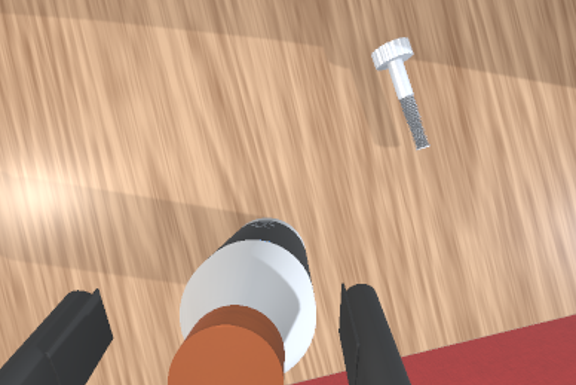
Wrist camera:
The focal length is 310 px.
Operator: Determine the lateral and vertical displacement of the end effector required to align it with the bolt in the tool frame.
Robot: Right 88 millimeters, up 68 millimeters.
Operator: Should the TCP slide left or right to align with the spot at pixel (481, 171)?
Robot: Right.
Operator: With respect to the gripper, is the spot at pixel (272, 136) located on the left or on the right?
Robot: Right.
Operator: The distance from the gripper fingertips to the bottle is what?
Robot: 17 millimeters.
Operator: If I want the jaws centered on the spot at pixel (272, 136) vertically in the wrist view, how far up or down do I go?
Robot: Up 21 millimeters.
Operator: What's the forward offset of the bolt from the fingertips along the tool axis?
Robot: 136 millimeters.
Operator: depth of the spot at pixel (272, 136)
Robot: 215 millimeters.
